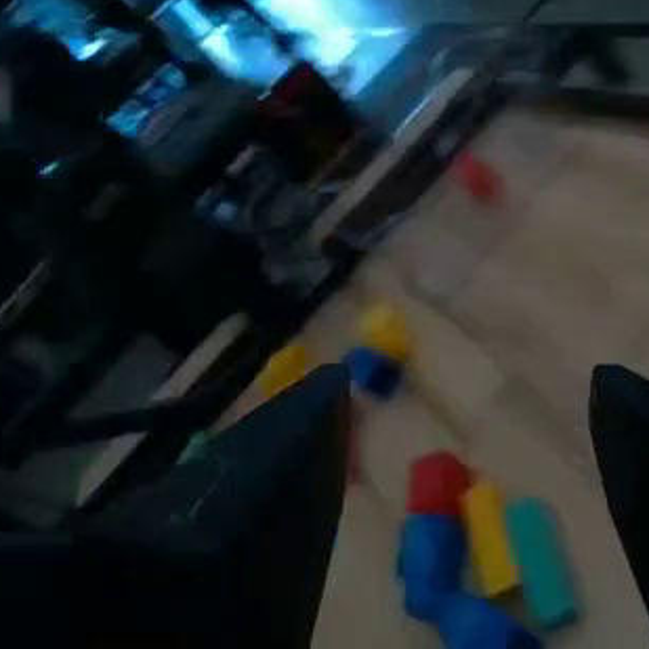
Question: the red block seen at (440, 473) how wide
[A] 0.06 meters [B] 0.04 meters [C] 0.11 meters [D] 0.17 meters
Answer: B

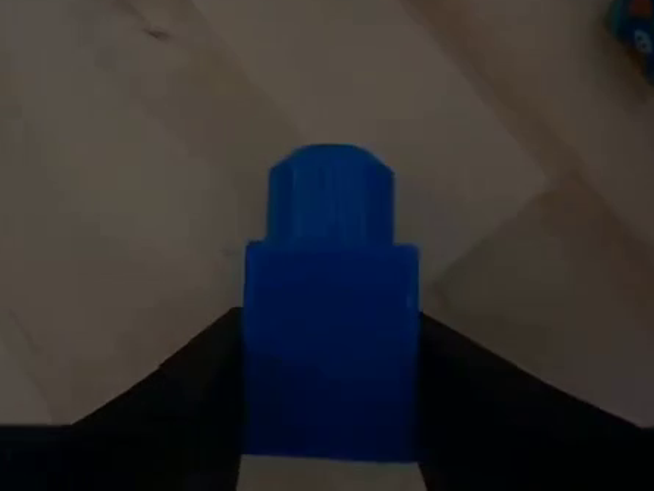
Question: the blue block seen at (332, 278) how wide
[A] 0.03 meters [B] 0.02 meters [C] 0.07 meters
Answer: A

